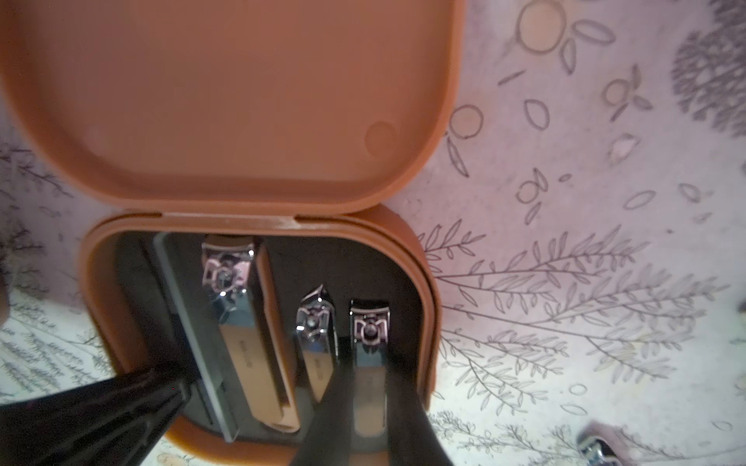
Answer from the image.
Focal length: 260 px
the black slotted insert near (354, 266) sideways distance from gripper = Left 0.2 inches
jaw alignment to the lid near (225, 92) = Left 1.4 inches, up 3.4 inches
the black slotted insert near (354, 266) up/down offset (gripper frame) = Up 1.7 inches
the lid near (225, 92) approach-axis distance ahead of gripper = 0.4 inches
